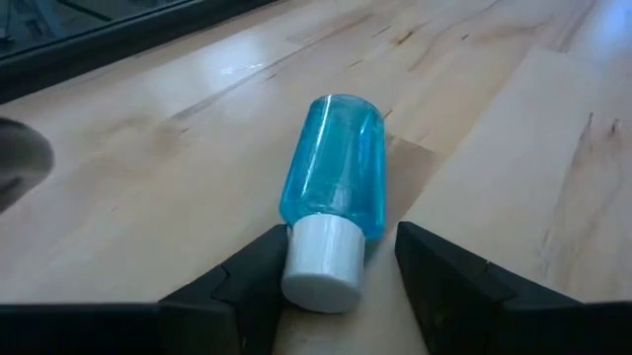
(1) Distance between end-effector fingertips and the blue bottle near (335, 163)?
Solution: approximately 2.7 centimeters
